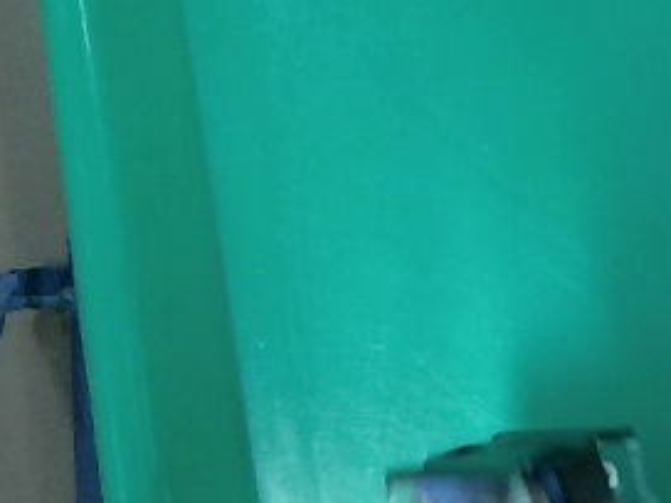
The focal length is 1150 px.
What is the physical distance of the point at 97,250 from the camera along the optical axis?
23.3cm

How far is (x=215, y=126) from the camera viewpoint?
253 millimetres

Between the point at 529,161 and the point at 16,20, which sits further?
the point at 16,20

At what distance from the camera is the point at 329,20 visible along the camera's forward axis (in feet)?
0.815

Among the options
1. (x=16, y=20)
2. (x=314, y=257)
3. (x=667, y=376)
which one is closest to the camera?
(x=667, y=376)

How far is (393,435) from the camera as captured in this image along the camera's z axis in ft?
0.780

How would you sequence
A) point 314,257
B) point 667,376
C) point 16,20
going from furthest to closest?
point 16,20 → point 314,257 → point 667,376

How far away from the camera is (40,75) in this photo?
26.6cm

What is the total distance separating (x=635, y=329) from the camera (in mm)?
226

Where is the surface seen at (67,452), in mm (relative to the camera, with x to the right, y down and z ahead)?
(-56, 43, 257)

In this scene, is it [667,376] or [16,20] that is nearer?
[667,376]

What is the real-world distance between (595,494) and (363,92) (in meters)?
0.101

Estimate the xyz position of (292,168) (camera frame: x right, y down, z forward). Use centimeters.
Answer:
(-0.9, -1.8, 24.8)

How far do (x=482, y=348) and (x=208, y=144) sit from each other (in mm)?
74

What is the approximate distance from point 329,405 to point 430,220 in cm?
4.4

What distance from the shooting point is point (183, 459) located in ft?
0.767

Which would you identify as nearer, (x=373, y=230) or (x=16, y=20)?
(x=373, y=230)

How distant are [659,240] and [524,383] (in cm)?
4.0

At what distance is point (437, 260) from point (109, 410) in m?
0.070

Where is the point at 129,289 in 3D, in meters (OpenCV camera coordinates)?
(-0.040, 0.007, 0.234)

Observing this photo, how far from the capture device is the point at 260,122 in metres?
0.251

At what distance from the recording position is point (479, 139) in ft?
0.780

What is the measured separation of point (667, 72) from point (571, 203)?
34 millimetres
